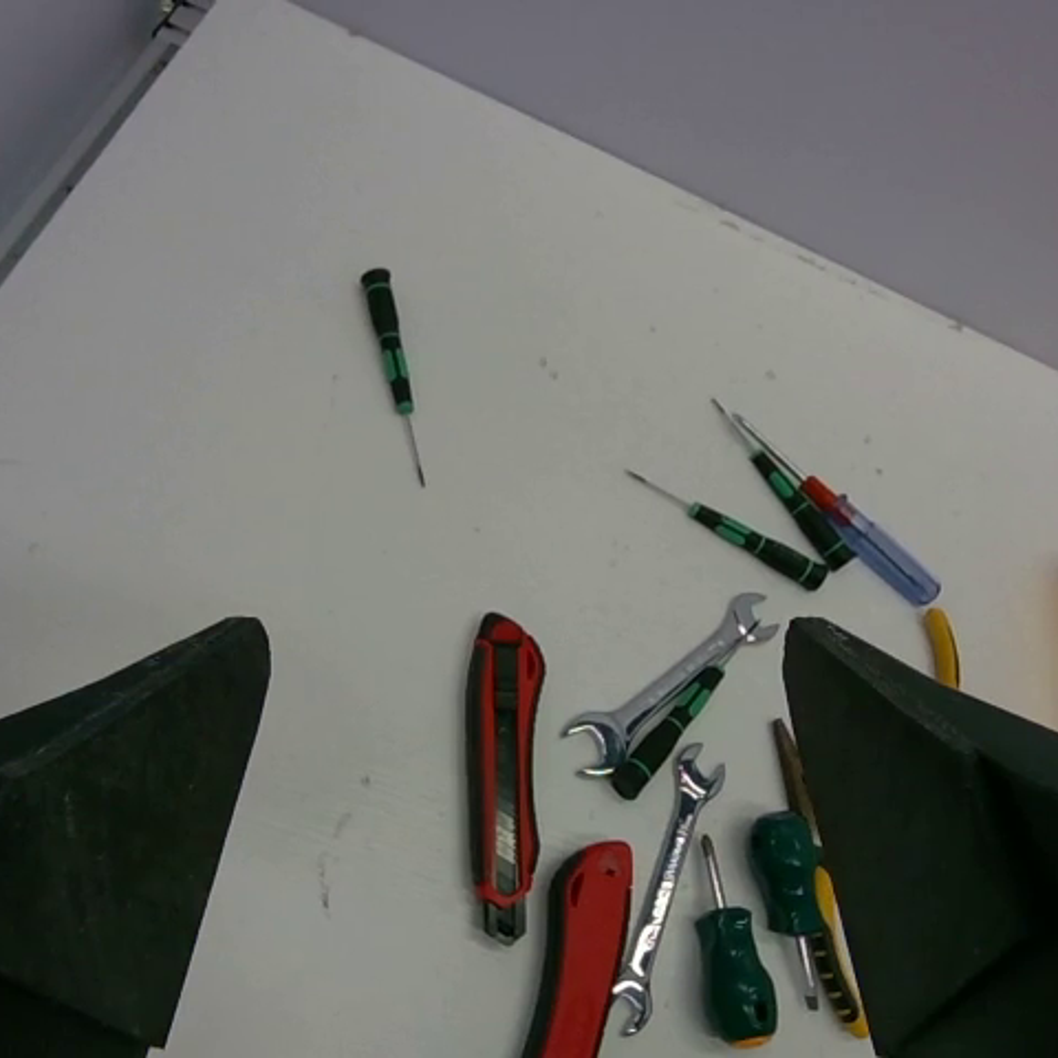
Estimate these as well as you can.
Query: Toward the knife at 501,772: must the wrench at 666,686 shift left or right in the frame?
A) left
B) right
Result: A)
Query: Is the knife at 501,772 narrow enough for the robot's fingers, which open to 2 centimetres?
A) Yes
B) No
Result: B)
